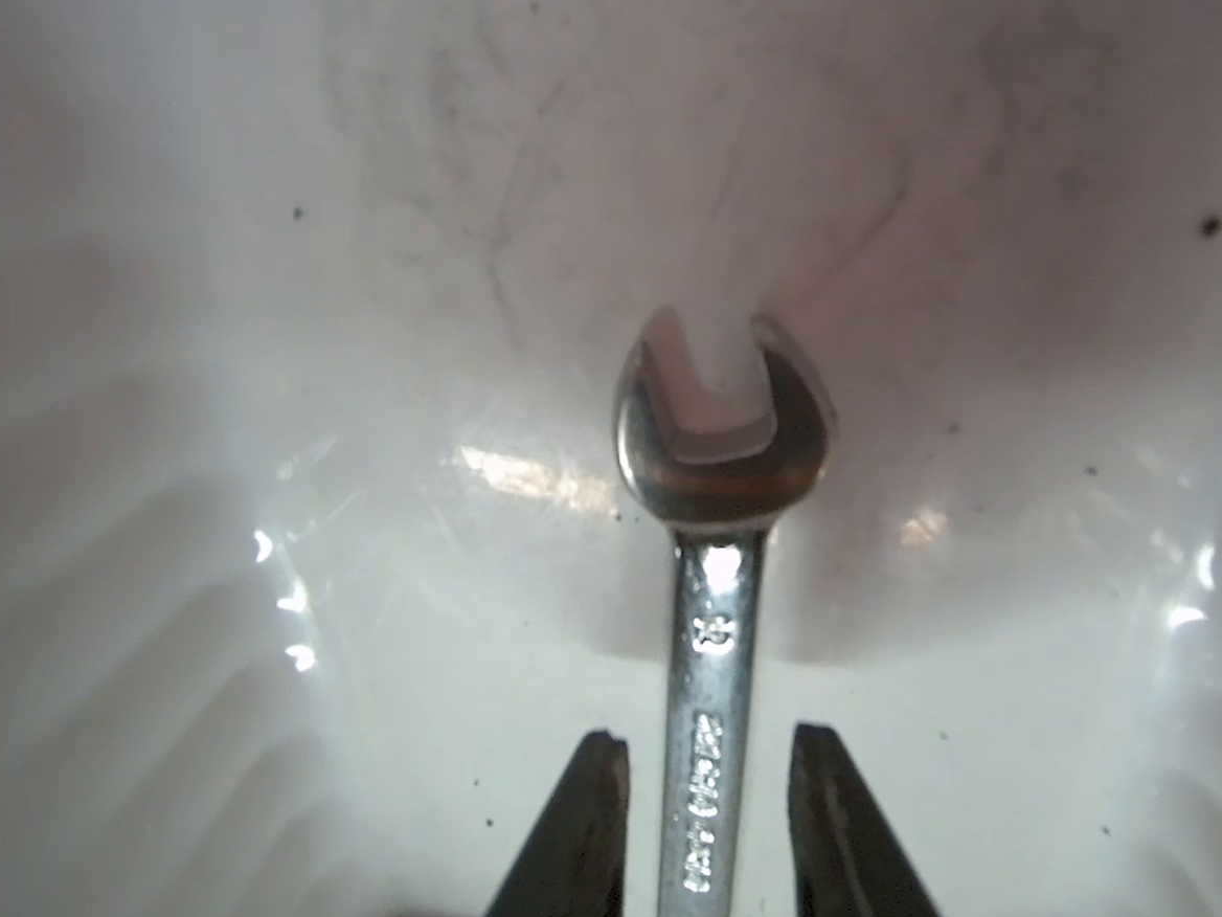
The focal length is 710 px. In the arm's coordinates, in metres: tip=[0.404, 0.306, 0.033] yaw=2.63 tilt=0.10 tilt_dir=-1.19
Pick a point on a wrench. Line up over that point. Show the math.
Wrench: pixel (714, 680)
Where the gripper would land: (712, 678)
Offset right in the picture: about 0.000 m
Offset up in the picture: about -0.001 m
Picture right, in the arm's axes = (cos(yaw), sin(yaw)) = (cos(2.63), sin(2.63)) = (-0.872, 0.490)
Picture up, in the arm's axes = (-sin(yaw), cos(yaw)) = (-0.490, -0.872)
Move = offset right * picture right + offset up * picture up = 0.000 * (-0.872, 0.490) + (-0.001) * (-0.490, -0.872) = (0.000, 0.001) m
Target = tip + move = (0.404, 0.306) + (0.000, 0.001) = (0.404, 0.307) m
Length of the move = sqrt(0.000^2 + 0.001^2) = 0.001 m
Lined up already (within 0.02 m)? 0.001 < 0.02, so yes
